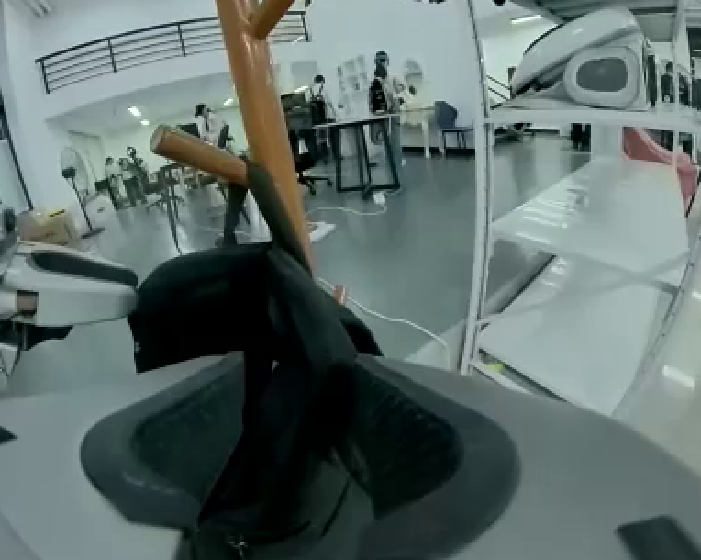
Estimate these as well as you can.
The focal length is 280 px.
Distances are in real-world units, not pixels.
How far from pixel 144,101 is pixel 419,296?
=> The actual distance between pixel 419,296 and pixel 144,101 is close to 5.69 metres.
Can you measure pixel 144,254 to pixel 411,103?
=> The direct distance between pixel 144,254 and pixel 411,103 works out to 4.39 metres.
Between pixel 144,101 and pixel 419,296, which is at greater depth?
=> Of pixel 144,101 and pixel 419,296, the one sitting further away is pixel 144,101.
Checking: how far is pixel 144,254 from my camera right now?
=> Relative to the camera, pixel 144,254 sits at a depth of 2.24 metres.
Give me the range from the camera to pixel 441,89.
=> The camera is separated from pixel 441,89 by 3.55 metres.
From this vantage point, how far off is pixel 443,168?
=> The range from the camera to pixel 443,168 is 3.26 metres.
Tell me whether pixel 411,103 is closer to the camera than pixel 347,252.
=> No.
